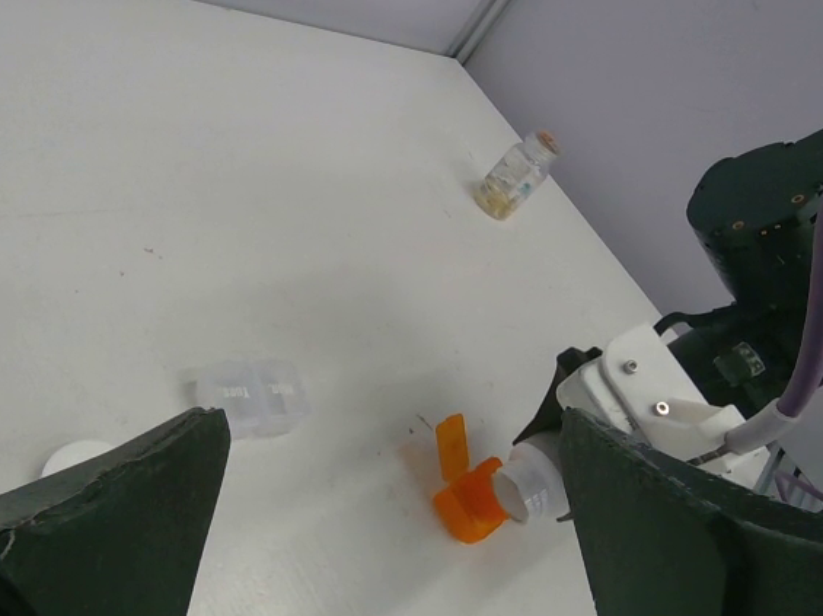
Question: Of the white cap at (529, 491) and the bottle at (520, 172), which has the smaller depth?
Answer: The white cap.

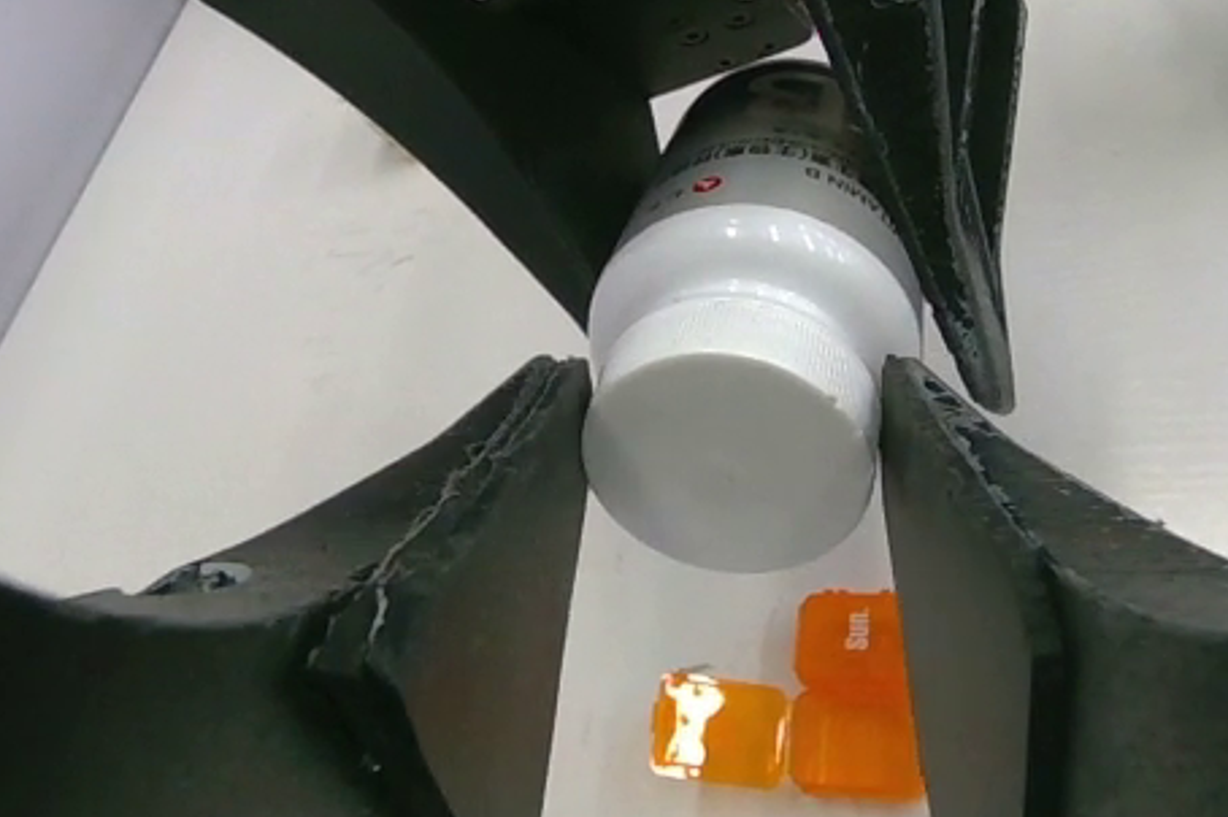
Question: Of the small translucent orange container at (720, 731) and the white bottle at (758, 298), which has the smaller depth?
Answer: The white bottle.

